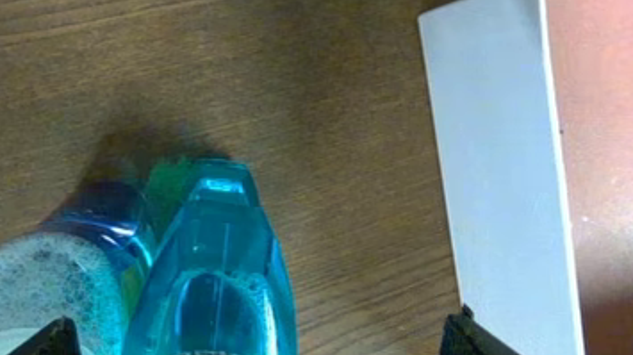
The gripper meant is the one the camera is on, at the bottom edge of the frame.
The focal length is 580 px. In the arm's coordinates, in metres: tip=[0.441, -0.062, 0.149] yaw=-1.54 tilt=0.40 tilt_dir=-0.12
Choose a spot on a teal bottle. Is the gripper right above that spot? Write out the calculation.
Teal bottle: pixel (211, 321)
Going straight down, the gripper lands at: (254, 309)
Error right in the picture ≈ -0.008 m
Error up in the picture ≈ -0.002 m
Picture right, in the arm's axes = (cos(yaw), sin(yaw)) = (cos(-1.54), sin(-1.54)) = (0.031, -1.000)
Picture up, in the arm's axes = (-sin(yaw), cos(yaw)) = (1.000, 0.031)
Move = error right × picture right + error up × picture up = -0.008 × (0.031, -1.000) + (-0.002) × (1.000, 0.031) = (-0.002, 0.008) m
New position = tip + move = (0.441, -0.062) + (-0.002, 0.008) = (0.439, -0.054) m
Distance to move = √((-0.002)² + 0.008²) = 0.008 m
Lined up (within 0.02 m)? 0.008 < 0.02, so yes
